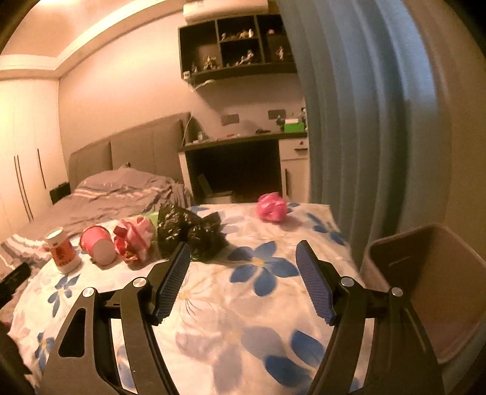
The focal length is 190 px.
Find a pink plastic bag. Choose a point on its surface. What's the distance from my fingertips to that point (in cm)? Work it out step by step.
Where the fingertips would meet: pixel (243, 250), depth: about 12.9 cm
Pink plastic bag: pixel (270, 206), depth: about 33.5 cm
Ahead = object depth - fingertip depth = 33.5 - 12.9 = 20.6 cm
Right of the fingertips: about 5.1 cm
Down from the fingertips: about -2.3 cm
Distance = sqrt(ahead^2 + right^2 + down^2) = sqrt(20.6^2 + 5.1^2 + (-2.3)^2) = 21.3 cm
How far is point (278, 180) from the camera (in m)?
1.357
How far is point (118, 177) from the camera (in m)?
1.376
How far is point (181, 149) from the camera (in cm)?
124.1
